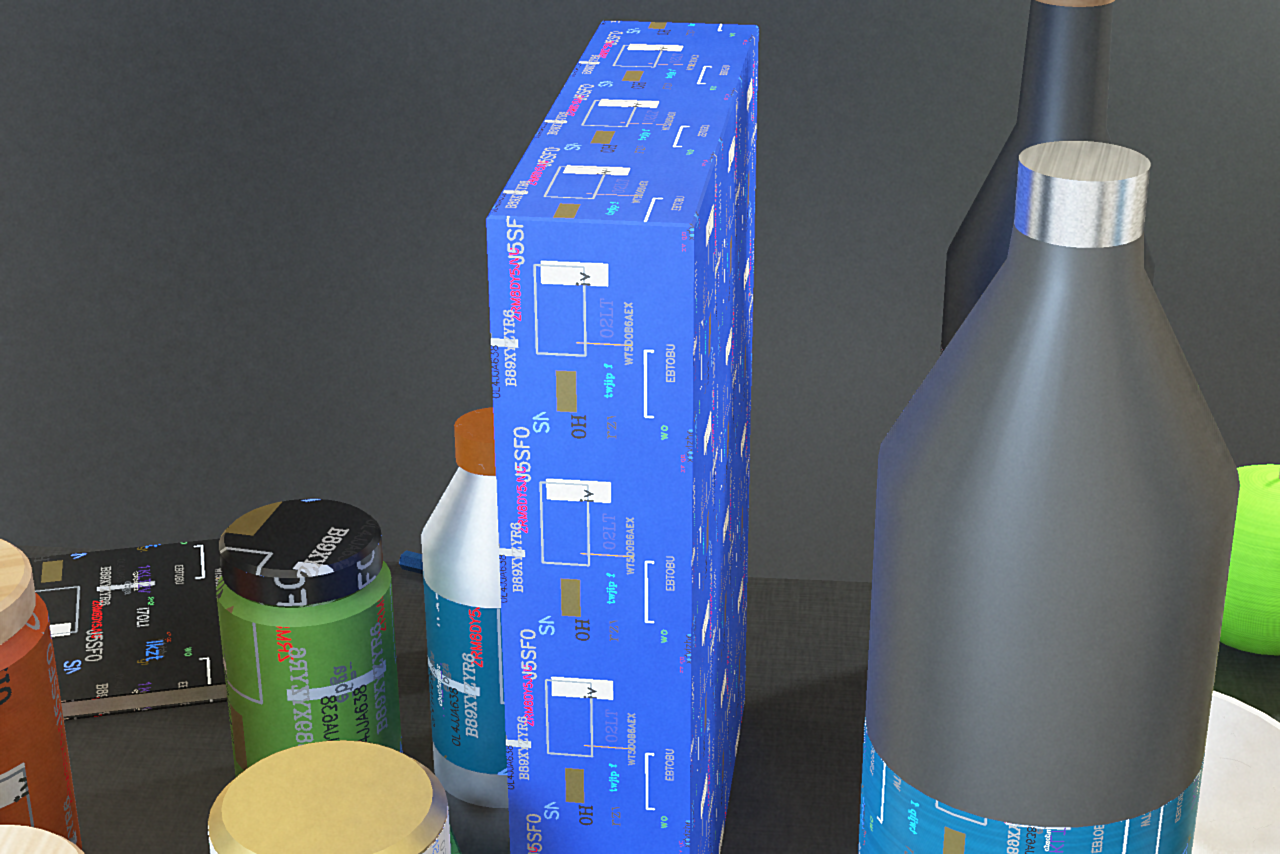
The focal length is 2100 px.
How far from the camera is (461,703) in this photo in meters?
0.769

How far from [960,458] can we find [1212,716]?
1.080 ft

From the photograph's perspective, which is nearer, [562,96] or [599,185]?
[599,185]

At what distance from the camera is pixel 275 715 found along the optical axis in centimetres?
74.3

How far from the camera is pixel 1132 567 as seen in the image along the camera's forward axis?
48.4 cm

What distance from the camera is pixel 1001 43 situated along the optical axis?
3.748 ft

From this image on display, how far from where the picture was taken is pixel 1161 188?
1169mm

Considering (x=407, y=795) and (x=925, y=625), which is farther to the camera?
(x=407, y=795)

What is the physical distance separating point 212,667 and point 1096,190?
19.51 inches

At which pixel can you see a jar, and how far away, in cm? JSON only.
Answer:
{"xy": [307, 629], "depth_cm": 72.7}

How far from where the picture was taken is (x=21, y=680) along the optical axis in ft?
2.262

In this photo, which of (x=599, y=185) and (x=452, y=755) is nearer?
(x=599, y=185)

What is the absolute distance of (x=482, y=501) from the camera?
2.437 ft

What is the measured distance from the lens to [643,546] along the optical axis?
590mm

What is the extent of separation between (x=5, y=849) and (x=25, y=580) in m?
0.164

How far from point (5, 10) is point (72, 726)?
0.518 m

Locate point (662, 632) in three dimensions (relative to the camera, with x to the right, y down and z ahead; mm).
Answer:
(6, 59, 601)

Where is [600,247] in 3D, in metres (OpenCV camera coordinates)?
(-0.010, -0.047, 0.553)
